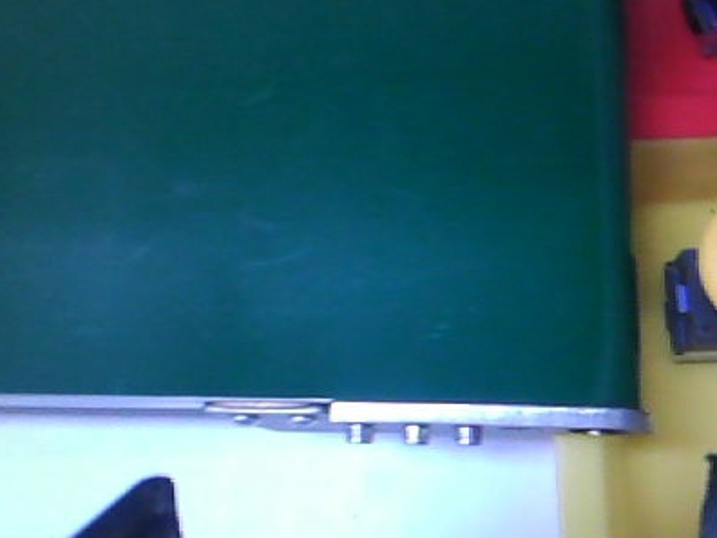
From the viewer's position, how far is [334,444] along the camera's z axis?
0.30m

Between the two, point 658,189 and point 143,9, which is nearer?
point 143,9

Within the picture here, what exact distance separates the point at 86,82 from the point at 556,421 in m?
0.16

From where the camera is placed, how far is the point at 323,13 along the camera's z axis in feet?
0.83

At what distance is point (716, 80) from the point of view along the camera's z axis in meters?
0.30

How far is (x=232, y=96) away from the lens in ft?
0.83

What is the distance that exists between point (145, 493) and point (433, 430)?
0.13 m

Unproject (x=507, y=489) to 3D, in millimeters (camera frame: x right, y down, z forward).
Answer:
(48, 72, 284)

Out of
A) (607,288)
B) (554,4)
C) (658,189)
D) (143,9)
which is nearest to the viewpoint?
(607,288)

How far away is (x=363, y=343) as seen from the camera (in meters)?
0.23

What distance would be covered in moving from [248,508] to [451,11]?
0.556 ft

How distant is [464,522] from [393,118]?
132 millimetres

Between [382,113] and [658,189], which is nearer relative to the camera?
[382,113]

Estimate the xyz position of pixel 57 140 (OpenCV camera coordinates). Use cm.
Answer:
(-8.3, -3.5, 25.7)

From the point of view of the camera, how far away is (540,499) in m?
0.28

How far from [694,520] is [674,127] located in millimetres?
121

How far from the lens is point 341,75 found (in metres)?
0.25

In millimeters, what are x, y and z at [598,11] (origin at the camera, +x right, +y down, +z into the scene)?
(65, -70, 241)

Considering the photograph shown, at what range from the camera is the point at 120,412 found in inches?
9.87

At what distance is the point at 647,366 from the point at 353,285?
10.9 centimetres

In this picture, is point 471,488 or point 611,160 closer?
point 611,160

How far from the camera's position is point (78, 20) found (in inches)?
10.44

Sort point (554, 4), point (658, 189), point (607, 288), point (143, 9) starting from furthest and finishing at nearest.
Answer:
point (658, 189) > point (143, 9) > point (554, 4) > point (607, 288)
